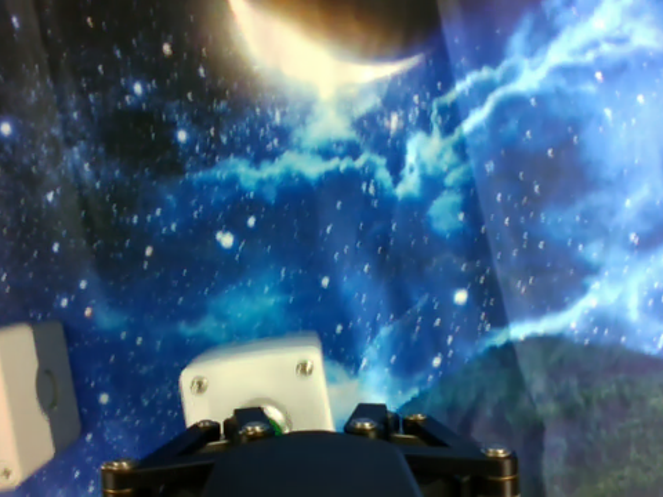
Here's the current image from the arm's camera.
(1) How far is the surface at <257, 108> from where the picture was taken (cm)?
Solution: Around 37.5 centimetres.
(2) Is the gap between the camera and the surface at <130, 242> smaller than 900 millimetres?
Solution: Yes
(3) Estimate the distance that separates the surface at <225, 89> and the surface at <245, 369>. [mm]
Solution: Close to 172 millimetres.
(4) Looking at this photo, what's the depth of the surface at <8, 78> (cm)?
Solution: Its depth is about 37.0 centimetres.
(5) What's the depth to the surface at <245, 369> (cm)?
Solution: Somewhere near 30.1 centimetres.
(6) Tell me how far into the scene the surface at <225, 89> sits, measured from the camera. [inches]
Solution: Roughly 14.7 inches.
